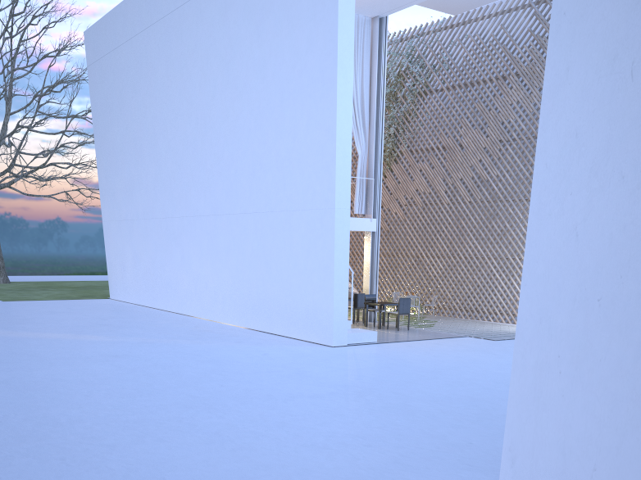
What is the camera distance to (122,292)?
43.2ft

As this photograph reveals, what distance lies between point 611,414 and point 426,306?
30.2 feet

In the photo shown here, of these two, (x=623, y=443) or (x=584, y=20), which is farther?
(x=584, y=20)

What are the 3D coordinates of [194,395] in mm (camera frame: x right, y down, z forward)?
(-917, 1056, 4869)

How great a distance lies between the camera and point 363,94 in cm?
1018

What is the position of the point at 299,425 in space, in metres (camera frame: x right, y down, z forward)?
(-0.13, 1.06, 4.02)

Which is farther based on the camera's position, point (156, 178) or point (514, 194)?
point (156, 178)

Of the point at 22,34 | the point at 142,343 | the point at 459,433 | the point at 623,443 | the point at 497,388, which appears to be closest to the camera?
the point at 623,443

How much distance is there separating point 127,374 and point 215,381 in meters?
0.79

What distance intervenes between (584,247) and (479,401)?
2.36 m

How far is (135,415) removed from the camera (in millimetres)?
4216

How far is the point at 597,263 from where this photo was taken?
2612mm

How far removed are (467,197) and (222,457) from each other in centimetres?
842

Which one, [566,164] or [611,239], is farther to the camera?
[566,164]

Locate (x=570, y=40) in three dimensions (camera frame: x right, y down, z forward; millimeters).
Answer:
(891, -656, 2820)

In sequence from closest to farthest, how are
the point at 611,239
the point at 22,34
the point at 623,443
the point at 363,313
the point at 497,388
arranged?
the point at 623,443 → the point at 611,239 → the point at 497,388 → the point at 363,313 → the point at 22,34

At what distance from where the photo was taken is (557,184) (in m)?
2.80

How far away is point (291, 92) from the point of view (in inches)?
323

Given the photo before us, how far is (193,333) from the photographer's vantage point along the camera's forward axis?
8.51m

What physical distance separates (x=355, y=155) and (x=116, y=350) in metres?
7.07

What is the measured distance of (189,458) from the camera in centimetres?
331

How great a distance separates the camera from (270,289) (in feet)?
28.3

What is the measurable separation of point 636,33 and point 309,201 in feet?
17.8
